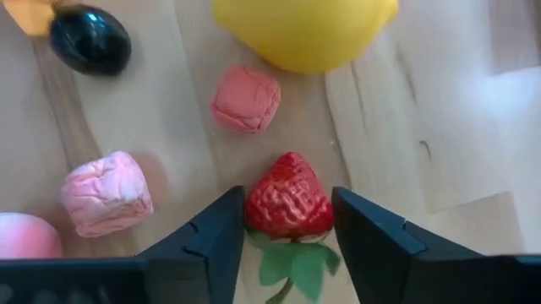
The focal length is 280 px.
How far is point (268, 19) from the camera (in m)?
0.088
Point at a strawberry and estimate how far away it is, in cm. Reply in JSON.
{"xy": [288, 203], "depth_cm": 9.0}
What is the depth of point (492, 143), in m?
0.128
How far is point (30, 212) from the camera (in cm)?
10.5
